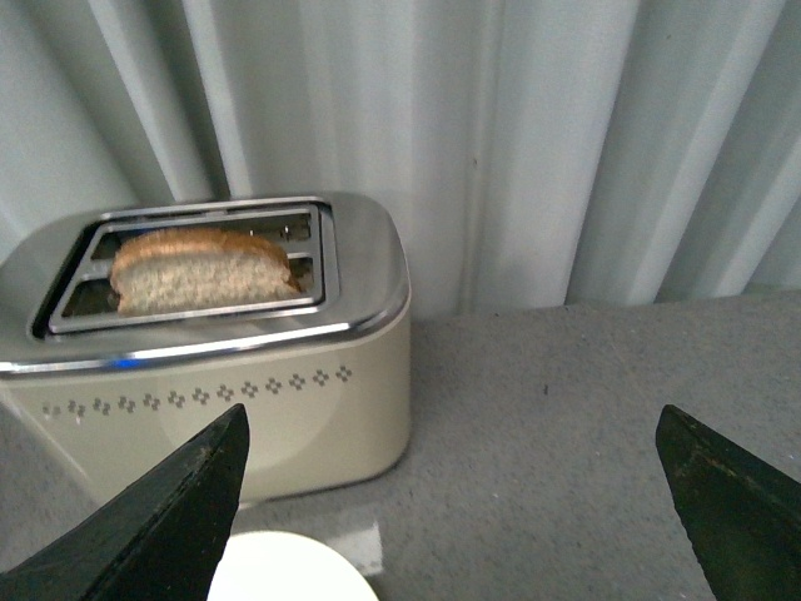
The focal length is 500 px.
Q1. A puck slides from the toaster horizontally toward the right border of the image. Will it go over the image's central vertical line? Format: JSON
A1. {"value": "yes"}

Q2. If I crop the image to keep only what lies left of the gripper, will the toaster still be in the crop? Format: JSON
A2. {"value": "yes"}

